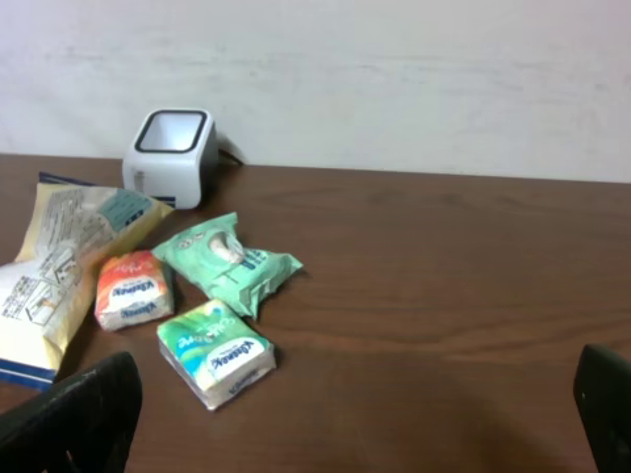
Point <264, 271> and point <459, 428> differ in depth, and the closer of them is point <459, 428>.
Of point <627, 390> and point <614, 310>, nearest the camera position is point <627, 390>.
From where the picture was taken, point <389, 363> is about 12.0 inches away.
